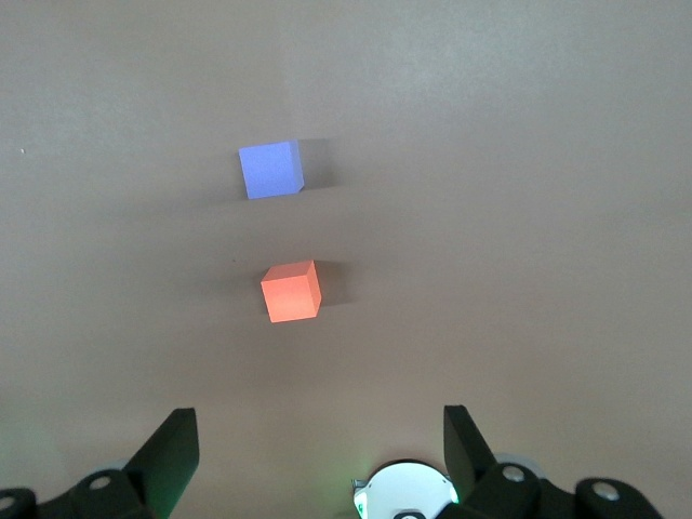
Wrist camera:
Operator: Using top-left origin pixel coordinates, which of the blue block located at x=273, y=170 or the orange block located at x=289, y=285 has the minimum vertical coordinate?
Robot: The blue block
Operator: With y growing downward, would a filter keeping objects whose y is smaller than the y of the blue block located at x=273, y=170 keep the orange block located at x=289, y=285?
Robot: No
